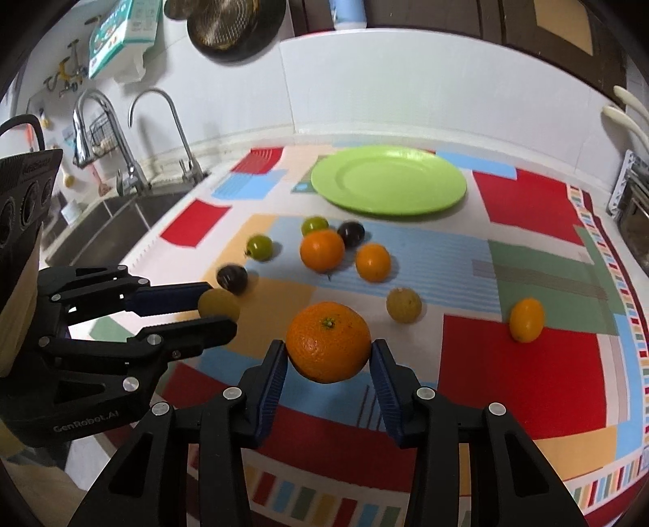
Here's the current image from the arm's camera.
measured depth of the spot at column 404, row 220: 11 inches
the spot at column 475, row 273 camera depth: 8 inches
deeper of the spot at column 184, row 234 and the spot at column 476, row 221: the spot at column 184, row 234
